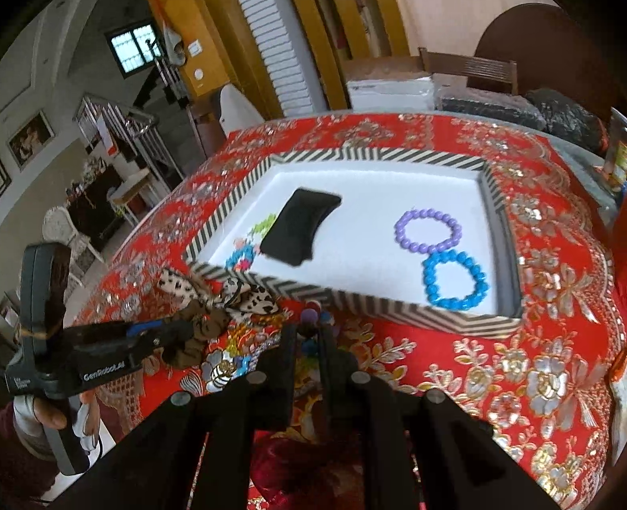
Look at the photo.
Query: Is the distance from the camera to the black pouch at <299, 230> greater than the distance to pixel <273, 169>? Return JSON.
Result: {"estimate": false}
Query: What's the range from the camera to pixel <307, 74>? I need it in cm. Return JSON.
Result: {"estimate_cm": 97.7}
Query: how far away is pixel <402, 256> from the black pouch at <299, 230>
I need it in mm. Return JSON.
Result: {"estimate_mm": 102}
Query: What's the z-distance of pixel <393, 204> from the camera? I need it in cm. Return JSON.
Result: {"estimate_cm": 27.2}
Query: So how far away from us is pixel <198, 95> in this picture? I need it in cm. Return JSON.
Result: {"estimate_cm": 109.8}
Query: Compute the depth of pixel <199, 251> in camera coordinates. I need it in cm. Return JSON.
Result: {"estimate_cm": 27.3}
